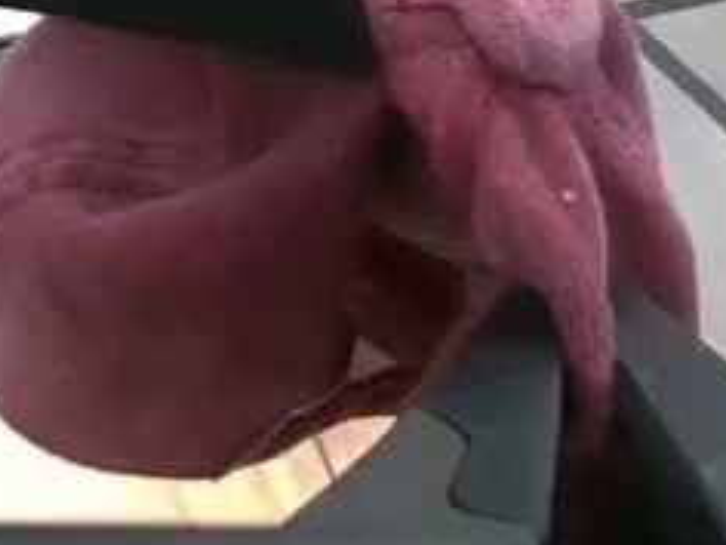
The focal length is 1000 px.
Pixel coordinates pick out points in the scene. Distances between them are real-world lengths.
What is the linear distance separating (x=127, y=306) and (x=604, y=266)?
6.3 centimetres

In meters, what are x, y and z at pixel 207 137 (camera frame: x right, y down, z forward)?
(-0.019, -0.017, 0.125)

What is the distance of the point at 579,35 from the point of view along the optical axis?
0.099 metres

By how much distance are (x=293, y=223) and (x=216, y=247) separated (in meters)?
0.010

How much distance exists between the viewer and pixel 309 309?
5.15 inches

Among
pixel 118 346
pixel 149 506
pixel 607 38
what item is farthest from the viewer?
pixel 149 506

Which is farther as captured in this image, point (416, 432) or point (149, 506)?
point (149, 506)

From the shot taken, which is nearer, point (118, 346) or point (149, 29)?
point (149, 29)

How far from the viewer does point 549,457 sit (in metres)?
0.068

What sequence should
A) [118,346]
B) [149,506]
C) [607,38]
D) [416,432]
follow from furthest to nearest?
[149,506] > [118,346] > [607,38] > [416,432]

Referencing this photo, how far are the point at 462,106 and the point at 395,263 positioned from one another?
0.111ft

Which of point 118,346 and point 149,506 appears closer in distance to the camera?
point 118,346

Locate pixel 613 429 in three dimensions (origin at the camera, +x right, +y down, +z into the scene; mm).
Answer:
(22, 13, 85)

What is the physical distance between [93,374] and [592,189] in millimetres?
73

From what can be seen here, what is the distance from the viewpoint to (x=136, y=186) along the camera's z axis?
128mm

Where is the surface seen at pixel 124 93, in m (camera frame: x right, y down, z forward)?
(-0.029, -0.022, 0.126)

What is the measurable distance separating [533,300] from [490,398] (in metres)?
0.022

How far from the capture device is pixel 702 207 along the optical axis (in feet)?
6.270

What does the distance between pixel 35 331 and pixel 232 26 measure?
51mm

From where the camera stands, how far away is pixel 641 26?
2.315 metres

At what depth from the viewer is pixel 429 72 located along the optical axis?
0.331 ft

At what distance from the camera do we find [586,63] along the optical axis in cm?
10.0

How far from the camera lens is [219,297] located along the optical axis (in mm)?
128
